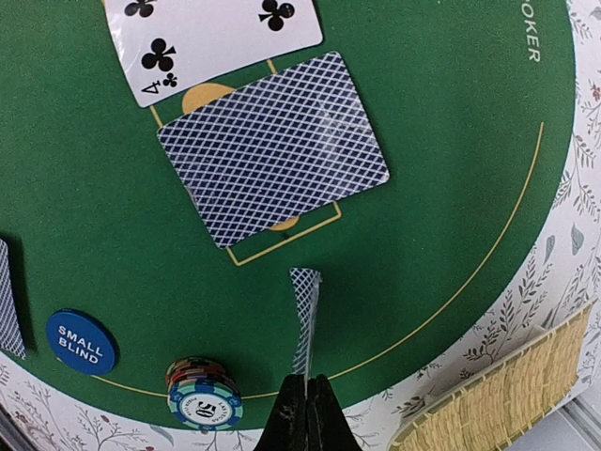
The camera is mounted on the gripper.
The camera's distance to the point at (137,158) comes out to 12.8cm.
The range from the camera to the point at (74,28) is 10.2cm.
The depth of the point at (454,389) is 16.5cm.
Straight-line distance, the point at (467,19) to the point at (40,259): 26.0cm.
